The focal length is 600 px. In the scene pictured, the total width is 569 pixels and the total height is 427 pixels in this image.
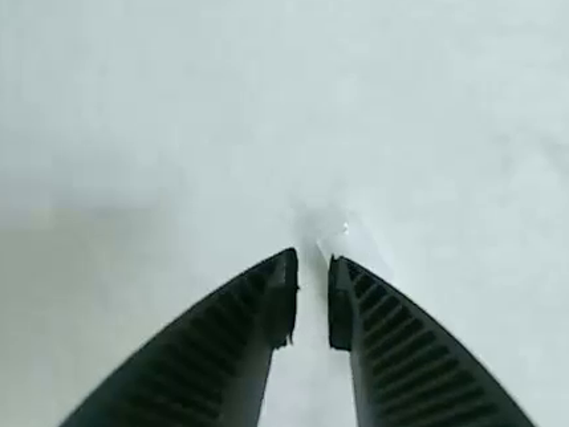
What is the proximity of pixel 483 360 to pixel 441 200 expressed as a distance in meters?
0.060

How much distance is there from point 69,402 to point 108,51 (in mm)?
123

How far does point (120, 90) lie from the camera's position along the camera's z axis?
0.726 feet

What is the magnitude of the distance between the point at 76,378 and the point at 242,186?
0.085 meters

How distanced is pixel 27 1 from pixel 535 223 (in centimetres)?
20.7

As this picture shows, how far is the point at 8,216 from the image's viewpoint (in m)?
0.211

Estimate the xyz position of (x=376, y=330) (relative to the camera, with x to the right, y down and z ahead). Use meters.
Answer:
(0.017, 0.022, 0.113)

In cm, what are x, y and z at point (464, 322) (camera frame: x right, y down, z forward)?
(6.6, 4.0, 21.9)

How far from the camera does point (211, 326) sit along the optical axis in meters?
0.115

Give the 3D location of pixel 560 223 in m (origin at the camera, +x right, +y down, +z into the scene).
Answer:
(0.107, 0.004, 0.228)

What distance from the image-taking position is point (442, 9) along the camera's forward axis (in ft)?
0.781

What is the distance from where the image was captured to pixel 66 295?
0.684 ft

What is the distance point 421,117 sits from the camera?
0.754ft

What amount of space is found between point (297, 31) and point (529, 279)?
0.426 feet

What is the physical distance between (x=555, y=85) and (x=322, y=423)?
159 mm

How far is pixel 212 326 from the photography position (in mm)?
115

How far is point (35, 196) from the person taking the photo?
21.3 centimetres

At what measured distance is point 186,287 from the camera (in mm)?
213
